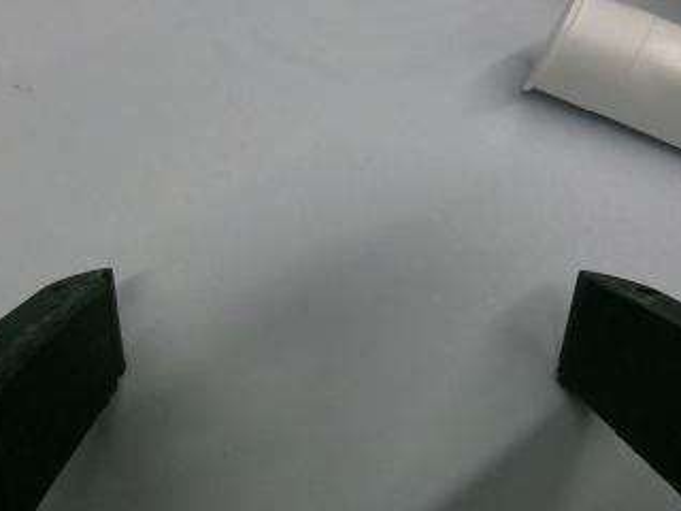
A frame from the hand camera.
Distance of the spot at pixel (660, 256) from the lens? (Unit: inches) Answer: about 4.6 inches
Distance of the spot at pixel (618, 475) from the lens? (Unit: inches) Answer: about 3.3 inches
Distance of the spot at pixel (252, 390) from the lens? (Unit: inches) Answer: about 3.8 inches
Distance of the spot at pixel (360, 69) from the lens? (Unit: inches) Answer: about 5.4 inches
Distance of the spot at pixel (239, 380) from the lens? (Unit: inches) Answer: about 3.8 inches
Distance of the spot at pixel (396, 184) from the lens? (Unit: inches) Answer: about 4.7 inches
